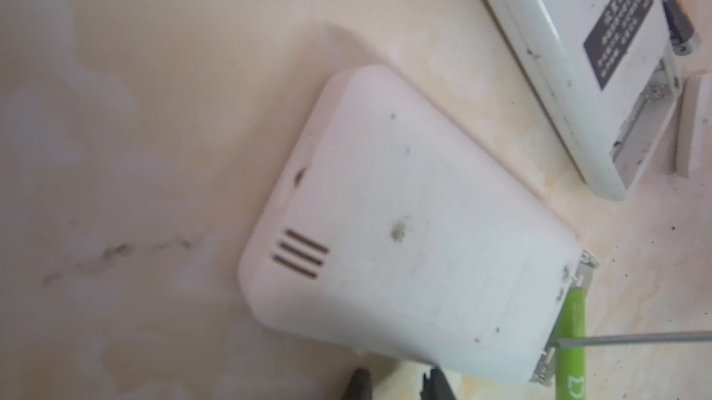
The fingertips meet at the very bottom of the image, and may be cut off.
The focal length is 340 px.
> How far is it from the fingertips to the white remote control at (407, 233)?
47 millimetres
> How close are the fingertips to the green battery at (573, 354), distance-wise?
66 millimetres
